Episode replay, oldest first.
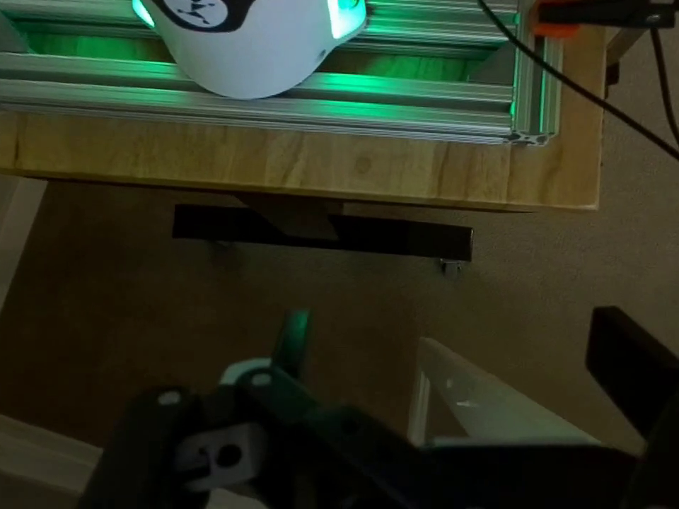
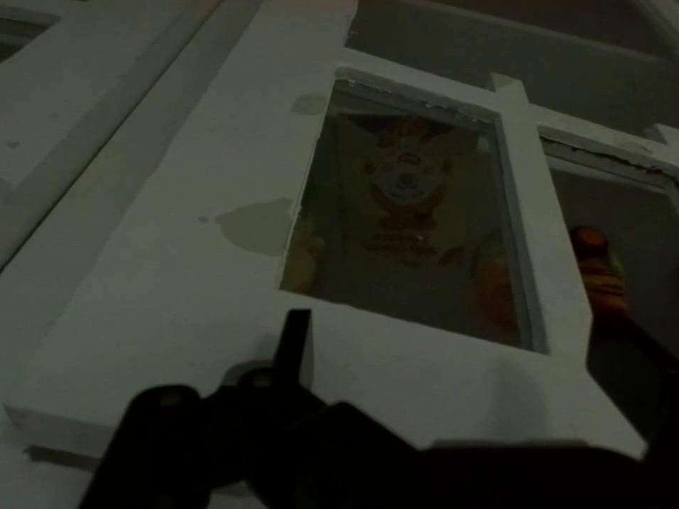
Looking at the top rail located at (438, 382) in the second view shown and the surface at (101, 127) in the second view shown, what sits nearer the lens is the top rail located at (438, 382) in the second view shown.
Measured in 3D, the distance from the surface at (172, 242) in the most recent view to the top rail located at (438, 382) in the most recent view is 102 mm.
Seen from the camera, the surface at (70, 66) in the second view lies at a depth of 278 mm.
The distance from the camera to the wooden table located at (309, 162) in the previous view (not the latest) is 455 mm.
